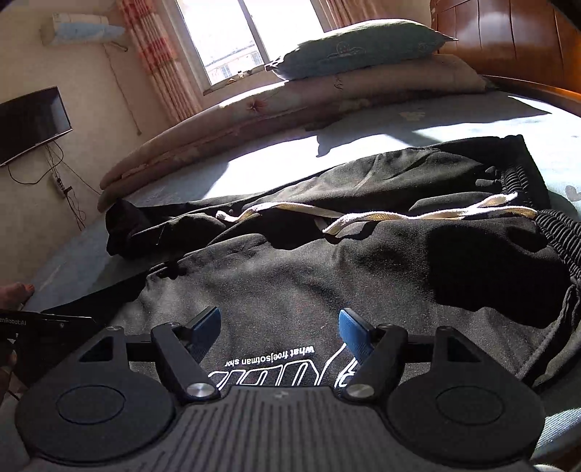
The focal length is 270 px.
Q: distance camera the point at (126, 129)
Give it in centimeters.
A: approximately 215.9 centimeters
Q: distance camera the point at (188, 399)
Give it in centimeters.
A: approximately 5.5 centimeters
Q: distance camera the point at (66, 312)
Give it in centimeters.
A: approximately 38.0 centimeters
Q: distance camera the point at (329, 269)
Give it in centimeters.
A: approximately 22.8 centimeters
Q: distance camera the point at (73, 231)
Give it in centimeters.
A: approximately 153.1 centimeters
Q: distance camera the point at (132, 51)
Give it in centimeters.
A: approximately 205.4 centimeters
